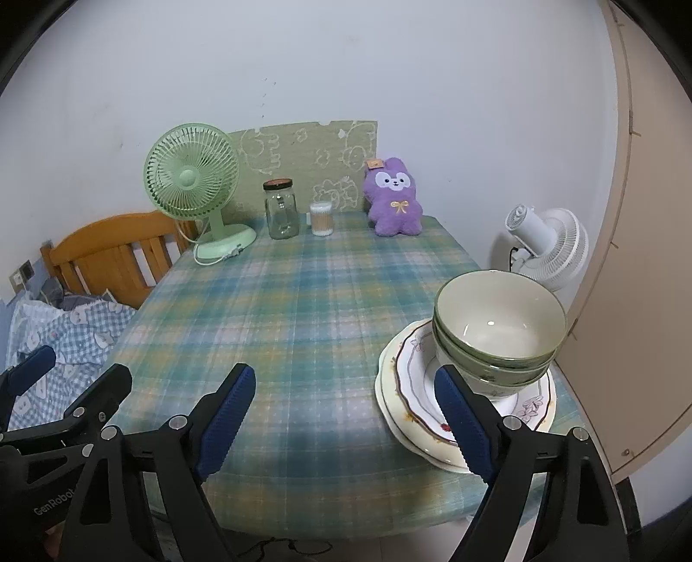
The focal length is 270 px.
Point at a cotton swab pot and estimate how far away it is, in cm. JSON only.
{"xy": [321, 218], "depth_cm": 61.3}
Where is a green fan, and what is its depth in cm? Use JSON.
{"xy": [194, 190], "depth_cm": 44.1}
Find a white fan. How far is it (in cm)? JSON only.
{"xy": [545, 247], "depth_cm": 60.8}
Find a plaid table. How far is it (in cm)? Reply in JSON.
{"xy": [302, 311], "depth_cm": 41.1}
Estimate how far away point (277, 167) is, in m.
0.652
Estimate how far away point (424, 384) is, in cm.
26.3
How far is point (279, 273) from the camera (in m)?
0.505
